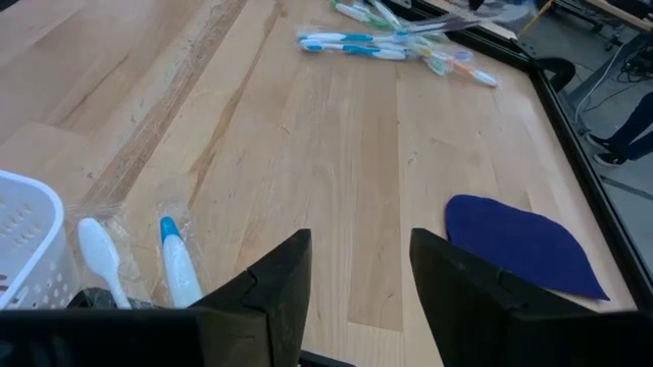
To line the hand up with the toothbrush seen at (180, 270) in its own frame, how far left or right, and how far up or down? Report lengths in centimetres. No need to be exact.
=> left: 9; down: 5
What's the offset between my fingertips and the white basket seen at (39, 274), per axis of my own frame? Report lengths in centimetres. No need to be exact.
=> left: 13; down: 3; forward: 2
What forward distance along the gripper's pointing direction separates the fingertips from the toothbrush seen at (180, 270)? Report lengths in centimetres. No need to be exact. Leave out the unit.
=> 5
